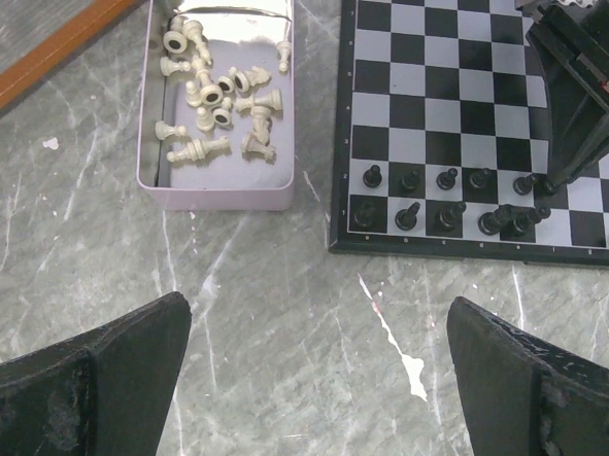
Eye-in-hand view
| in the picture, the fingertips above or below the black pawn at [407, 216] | Below |
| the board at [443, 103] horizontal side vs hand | Right |
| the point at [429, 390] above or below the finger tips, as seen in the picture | Below |
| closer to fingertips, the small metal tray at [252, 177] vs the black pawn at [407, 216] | The black pawn |
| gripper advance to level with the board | 0.27 meters |
